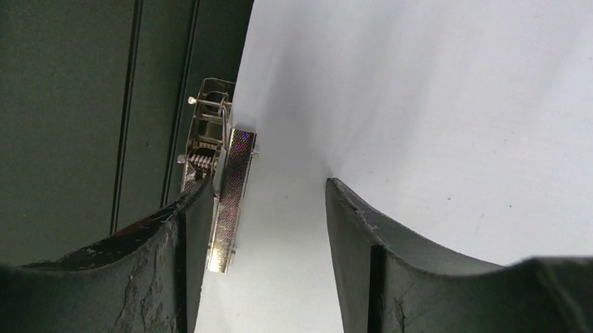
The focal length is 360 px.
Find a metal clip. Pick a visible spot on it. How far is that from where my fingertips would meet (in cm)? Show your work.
Where the fingertips would meet: at (268, 185), depth ≈ 14.9 cm
Metal clip: at (215, 158), depth ≈ 14.9 cm
Forward = object depth − fingertip depth = 14.9 − 14.9 = 0.0 cm
Right of the fingertips ≈ -2.2 cm
Down from the fingertips ≈ -1.1 cm
Straight-line distance = √(forward² + right² + down²) = √(0.0² + (-2.2)² + (-1.1)²) = 2.5 cm
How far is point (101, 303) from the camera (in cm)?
5.3
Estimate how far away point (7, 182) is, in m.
0.146
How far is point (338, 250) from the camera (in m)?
0.120
